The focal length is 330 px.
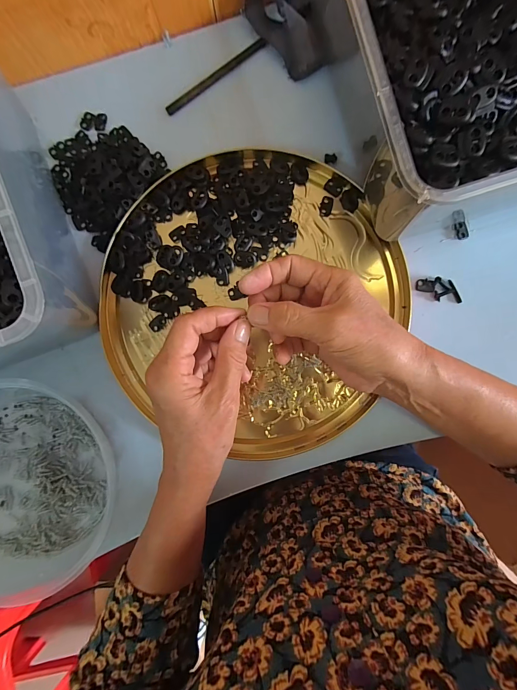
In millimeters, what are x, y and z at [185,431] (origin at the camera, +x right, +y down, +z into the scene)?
(-49, 59, 220)

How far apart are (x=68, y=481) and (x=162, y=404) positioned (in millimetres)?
179

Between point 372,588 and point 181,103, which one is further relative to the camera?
point 181,103

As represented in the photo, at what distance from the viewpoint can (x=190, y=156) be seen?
0.352 meters

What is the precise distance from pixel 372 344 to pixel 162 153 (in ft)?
0.965

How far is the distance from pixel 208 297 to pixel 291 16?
0.276 meters

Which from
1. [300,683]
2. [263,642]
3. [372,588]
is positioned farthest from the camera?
[372,588]

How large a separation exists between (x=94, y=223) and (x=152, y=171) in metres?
0.080

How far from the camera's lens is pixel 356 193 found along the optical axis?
0.329 m

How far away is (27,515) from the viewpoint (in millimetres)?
322

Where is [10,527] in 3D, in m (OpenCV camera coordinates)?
(-0.242, 0.179, 0.322)

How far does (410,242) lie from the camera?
0.326 m

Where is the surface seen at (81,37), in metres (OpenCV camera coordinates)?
(-0.171, -0.298, 0.334)

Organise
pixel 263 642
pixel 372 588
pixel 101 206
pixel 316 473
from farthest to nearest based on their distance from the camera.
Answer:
pixel 316 473
pixel 101 206
pixel 372 588
pixel 263 642

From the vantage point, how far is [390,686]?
162mm

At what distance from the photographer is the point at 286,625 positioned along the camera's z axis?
8.24 inches

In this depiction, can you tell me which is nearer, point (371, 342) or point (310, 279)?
point (371, 342)

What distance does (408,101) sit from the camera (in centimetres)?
24.0

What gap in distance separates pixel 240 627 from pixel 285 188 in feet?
1.210

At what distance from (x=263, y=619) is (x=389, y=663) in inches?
3.16

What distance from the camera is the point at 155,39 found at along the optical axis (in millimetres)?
354

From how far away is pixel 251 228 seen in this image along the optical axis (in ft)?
1.068

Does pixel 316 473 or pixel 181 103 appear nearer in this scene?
pixel 181 103
